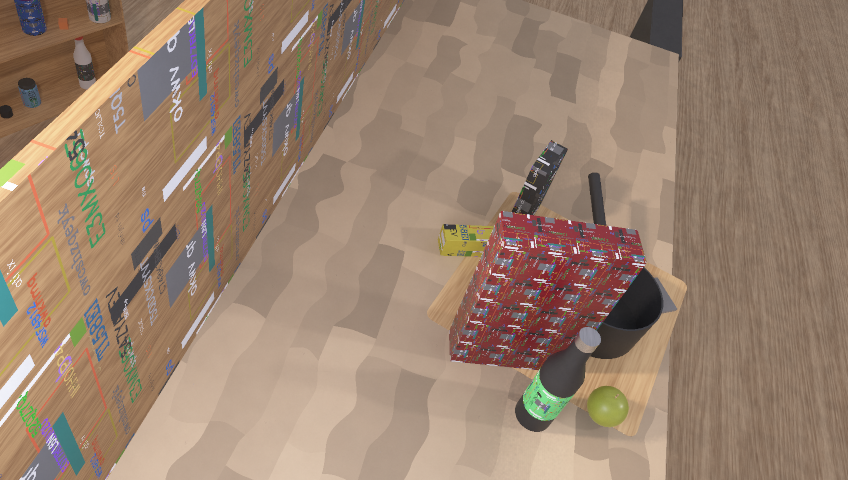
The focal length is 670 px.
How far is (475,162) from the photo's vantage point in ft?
4.64

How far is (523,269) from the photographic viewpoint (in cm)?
90.7

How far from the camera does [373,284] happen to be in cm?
115.9

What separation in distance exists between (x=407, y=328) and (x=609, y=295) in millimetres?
339

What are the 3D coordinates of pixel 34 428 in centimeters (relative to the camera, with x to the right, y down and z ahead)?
(-37.0, 17.9, 64.1)

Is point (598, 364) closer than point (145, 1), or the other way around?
point (598, 364)

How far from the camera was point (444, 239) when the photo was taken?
47.49 inches

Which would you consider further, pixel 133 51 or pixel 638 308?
pixel 638 308

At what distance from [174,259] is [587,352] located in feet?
1.78

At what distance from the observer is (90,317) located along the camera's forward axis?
674 millimetres

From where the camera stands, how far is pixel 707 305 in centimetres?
259.5

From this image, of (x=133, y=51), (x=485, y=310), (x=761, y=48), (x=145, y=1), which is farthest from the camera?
(x=761, y=48)

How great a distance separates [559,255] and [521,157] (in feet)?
1.99

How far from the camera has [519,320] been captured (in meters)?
1.00

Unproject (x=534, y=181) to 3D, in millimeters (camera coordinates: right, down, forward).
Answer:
(199, -105, 1212)

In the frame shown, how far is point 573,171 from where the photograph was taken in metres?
1.46

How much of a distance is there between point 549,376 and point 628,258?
198 mm
